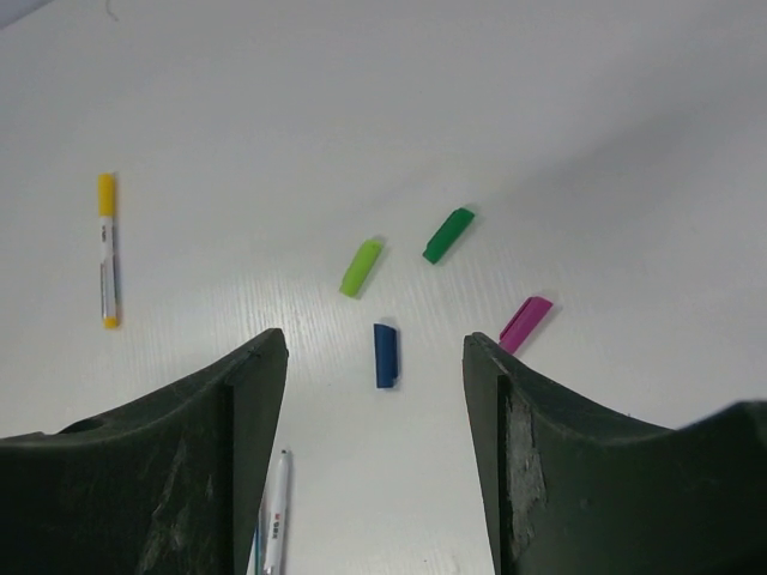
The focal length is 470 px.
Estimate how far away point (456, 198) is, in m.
0.318
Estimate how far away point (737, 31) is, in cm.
28.4
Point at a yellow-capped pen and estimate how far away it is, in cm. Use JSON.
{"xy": [108, 179], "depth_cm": 42.0}
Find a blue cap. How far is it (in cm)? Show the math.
Pixel: (387, 358)
Endpoints: (385, 324), (388, 386)
Apparent size = √((388 - 385)² + (386 - 324)²) = 62 px
Physical size ≈ 4.0 cm
Distance from the camera = focal length × physical size / apparent size = 470 × 4.0 / 62 = 30.3 cm
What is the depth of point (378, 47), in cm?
36.3
